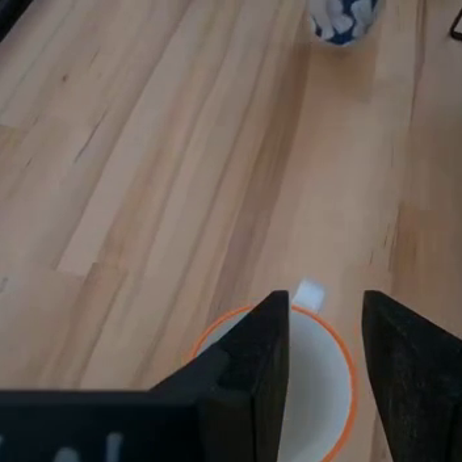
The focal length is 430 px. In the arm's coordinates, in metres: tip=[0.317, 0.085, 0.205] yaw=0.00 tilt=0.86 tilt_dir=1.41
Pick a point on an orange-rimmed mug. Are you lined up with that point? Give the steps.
Orange-rimmed mug: pixel (319, 414)
Spot straight below the gripper: (255, 413)
Error right in the image ≈ 0.024 m
Error up in the image ≈ -0.011 m
Image right, in the arm's axes = (cos(yaw), sin(yaw)) = (cos(0.00), sin(0.00)) = (1.000, 0.000)
Image up, in the arm's axes = (-sin(yaw), cos(yaw)) = (0.000, 1.000)
Move = error right × image right + error up × image up = 0.024 × (1.000, 0.000) + (-0.011) × (0.000, 1.000) = (0.024, -0.011) m
New position = tip + move = (0.317, 0.085) + (0.024, -0.011) = (0.341, 0.074) m
Length of the move = √(0.024² + (-0.011)²) = 0.026 m
Lined up (within 0.02 m)? 0.026 ≥ 0.02, so no
